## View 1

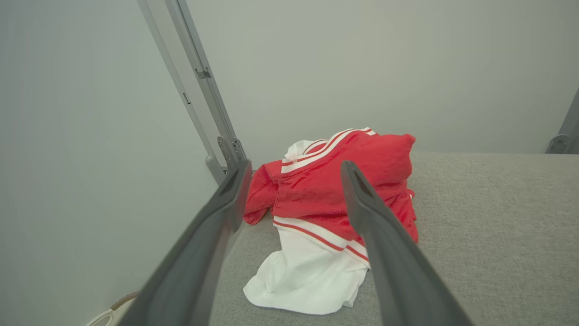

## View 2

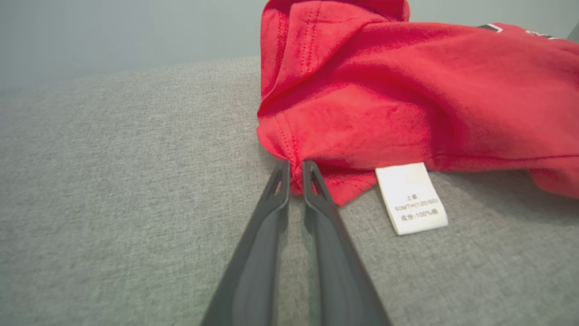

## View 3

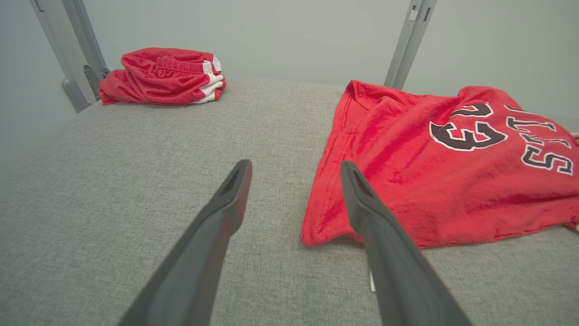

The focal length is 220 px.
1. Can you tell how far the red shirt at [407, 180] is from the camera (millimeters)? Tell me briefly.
218 mm or so.
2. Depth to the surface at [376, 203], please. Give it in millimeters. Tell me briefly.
78 mm from the camera.
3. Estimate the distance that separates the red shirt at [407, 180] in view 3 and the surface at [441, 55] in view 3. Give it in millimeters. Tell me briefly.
Roughly 658 mm.
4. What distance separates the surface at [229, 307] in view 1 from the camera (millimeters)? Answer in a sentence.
It's about 224 mm away.
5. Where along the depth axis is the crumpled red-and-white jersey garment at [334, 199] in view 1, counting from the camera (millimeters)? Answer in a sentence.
The crumpled red-and-white jersey garment at [334, 199] in view 1 sits about 221 mm away.
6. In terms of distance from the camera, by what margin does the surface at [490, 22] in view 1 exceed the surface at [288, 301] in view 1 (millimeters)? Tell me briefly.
Approximately 237 mm.
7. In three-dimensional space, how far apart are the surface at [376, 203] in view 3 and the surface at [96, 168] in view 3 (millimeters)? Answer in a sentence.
The distance is about 264 mm.
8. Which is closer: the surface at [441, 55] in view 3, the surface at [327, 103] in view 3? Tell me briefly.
Closer: the surface at [327, 103] in view 3
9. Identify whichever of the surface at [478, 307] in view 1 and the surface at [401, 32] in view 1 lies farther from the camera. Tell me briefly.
Farther: the surface at [401, 32] in view 1
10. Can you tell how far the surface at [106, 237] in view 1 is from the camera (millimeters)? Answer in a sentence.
The camera is 468 mm from the surface at [106, 237] in view 1.
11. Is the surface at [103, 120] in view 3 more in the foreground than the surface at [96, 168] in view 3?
no
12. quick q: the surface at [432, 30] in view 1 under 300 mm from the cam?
no
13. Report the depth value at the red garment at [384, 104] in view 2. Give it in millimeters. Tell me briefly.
114 mm.
